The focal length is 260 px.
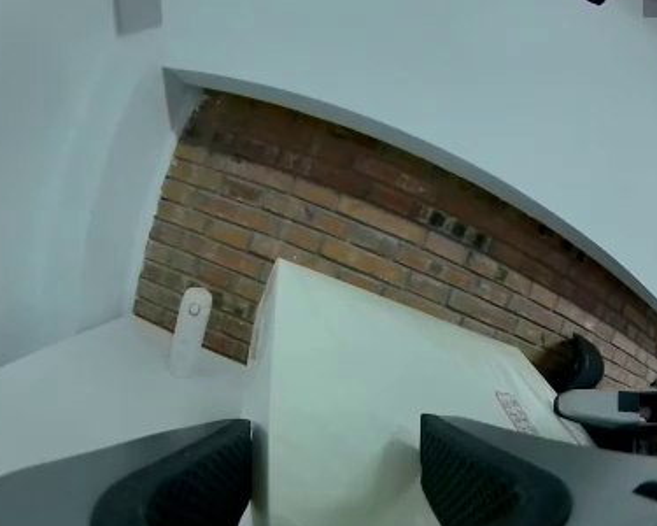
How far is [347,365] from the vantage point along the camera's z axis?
114 millimetres

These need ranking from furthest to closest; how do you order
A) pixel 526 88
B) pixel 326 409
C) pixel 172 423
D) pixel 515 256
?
1. pixel 515 256
2. pixel 526 88
3. pixel 172 423
4. pixel 326 409

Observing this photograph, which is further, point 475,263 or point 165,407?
point 475,263

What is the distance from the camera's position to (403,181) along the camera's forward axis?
0.693m

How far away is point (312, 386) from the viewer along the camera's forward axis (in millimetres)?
100

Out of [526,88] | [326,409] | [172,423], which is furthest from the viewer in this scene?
[526,88]

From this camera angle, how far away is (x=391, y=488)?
2.91 inches

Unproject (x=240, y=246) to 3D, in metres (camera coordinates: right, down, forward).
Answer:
(-0.241, -0.048, 0.714)

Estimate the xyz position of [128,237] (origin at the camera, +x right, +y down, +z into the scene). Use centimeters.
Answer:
(-56.4, -8.3, 65.6)

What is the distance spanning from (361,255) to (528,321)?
0.576 metres

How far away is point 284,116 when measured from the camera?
2.279 feet

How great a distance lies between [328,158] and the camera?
2.286 feet

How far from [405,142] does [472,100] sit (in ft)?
0.605

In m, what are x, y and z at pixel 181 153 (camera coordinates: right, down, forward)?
(-0.430, -0.328, 0.708)

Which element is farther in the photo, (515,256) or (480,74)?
(515,256)

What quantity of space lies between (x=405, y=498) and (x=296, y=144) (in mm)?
755

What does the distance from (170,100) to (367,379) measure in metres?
0.846

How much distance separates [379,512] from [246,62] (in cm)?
73.9

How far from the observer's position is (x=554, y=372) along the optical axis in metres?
0.701

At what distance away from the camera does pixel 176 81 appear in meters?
0.600

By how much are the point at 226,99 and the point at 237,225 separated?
37.9 centimetres

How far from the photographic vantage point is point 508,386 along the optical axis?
141mm
